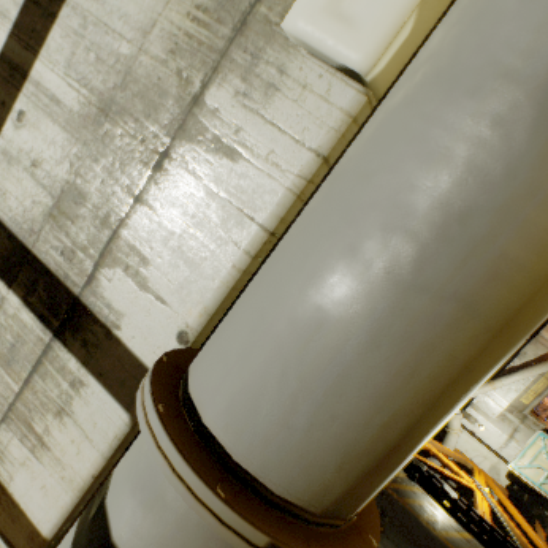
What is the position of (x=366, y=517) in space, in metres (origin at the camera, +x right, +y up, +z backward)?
(0.21, -0.56, -1.15)

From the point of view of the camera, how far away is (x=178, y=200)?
1673 millimetres

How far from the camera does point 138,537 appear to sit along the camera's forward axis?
1.01 meters

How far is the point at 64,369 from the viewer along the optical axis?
1806mm

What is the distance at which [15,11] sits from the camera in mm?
1934

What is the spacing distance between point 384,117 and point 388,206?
0.19 metres

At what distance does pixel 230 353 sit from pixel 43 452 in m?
1.26

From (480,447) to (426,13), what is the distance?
19.1m

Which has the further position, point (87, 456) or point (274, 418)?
point (87, 456)

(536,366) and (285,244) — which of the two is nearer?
(285,244)

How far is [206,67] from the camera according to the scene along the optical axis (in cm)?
166

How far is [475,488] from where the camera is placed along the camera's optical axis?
50.9 feet

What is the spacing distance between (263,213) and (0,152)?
3.76 ft

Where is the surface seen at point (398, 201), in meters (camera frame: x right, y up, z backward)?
(0.20, 0.11, -0.88)

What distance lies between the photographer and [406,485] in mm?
12056

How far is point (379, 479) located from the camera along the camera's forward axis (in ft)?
3.25

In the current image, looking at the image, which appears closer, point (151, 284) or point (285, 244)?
point (285, 244)

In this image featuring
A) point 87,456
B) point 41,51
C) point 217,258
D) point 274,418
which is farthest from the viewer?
point 41,51

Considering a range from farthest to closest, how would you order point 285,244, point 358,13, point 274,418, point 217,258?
point 217,258, point 358,13, point 285,244, point 274,418

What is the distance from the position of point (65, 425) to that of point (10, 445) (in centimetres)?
31

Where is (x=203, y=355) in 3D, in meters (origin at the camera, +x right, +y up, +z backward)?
(-0.16, -0.18, -1.10)

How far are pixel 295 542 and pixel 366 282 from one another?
0.49 m

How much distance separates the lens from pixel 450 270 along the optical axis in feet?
2.78
